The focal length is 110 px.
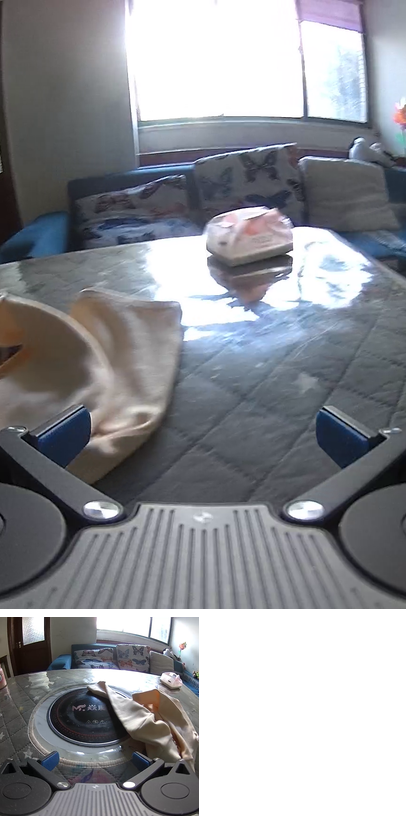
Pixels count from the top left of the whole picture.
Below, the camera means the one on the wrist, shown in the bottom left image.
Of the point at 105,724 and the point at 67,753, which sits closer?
the point at 67,753

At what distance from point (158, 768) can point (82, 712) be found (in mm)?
231

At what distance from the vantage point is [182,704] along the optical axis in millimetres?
361

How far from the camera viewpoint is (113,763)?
176 millimetres

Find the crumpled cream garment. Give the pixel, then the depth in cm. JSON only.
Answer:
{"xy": [153, 724], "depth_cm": 17.2}

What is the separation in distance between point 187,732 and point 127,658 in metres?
1.765

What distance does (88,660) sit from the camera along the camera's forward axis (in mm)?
1537

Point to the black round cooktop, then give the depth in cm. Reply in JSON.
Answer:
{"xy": [79, 720], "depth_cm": 25.7}

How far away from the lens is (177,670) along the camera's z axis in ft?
6.145

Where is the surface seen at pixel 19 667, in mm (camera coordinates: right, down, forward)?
(-1614, -1038, 1756)

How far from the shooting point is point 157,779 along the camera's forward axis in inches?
2.31

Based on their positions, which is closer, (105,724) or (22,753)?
(22,753)

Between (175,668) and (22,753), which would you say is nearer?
(22,753)

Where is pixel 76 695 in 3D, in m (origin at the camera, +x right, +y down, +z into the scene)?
(-0.070, -0.066, 0.343)

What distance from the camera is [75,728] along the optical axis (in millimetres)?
236

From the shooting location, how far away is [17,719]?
24.1 cm

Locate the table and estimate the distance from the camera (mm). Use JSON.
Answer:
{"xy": [3, 711], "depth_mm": 263}

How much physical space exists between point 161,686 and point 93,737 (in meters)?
0.428

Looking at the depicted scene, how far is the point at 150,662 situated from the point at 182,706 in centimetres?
177.9

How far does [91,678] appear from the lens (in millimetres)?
451
